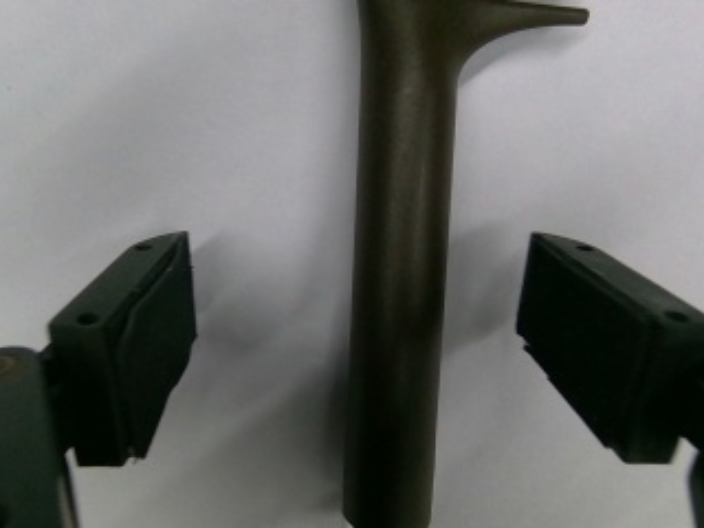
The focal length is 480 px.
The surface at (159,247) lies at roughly 3.4 inches from the camera.
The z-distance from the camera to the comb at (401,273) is 3.7 inches.
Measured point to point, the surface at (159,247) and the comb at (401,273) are 1.8 inches apart.
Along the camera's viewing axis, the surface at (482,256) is 4.4 inches out.
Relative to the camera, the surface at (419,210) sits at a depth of 3.7 inches.
